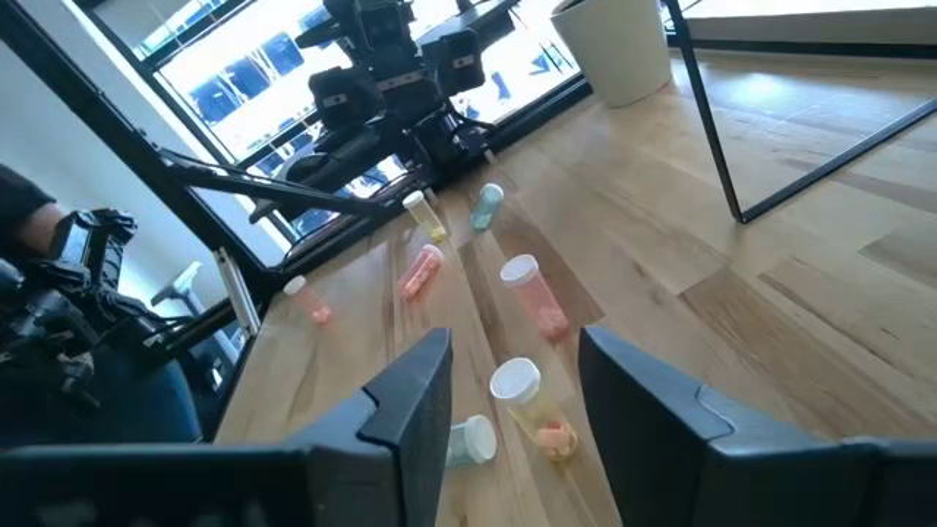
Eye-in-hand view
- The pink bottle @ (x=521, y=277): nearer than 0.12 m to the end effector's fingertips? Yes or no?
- no
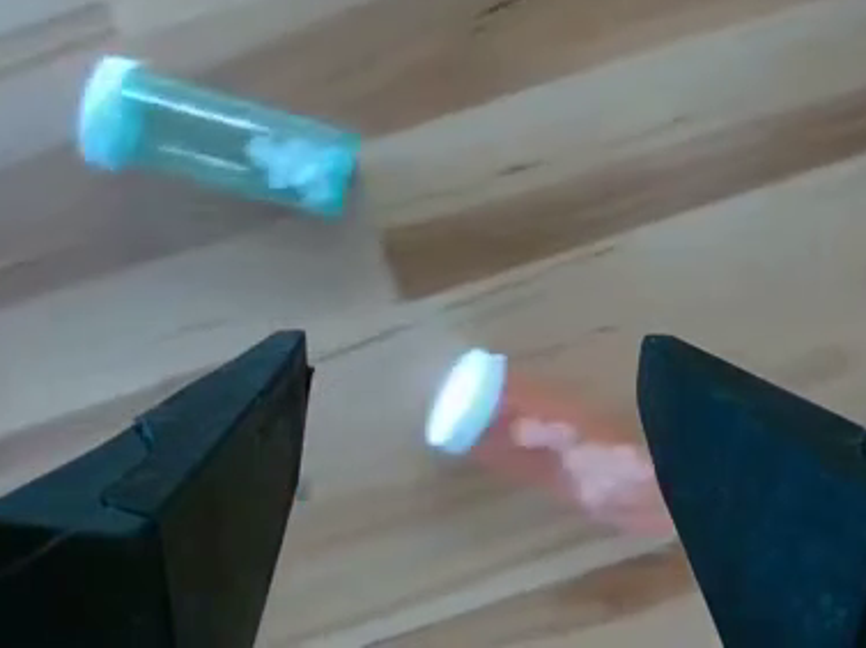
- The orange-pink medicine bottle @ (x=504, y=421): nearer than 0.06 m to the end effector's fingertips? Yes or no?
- no
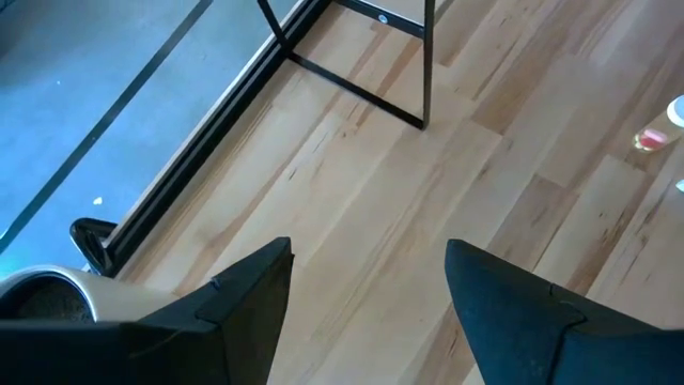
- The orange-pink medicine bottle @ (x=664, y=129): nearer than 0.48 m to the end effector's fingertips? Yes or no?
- yes
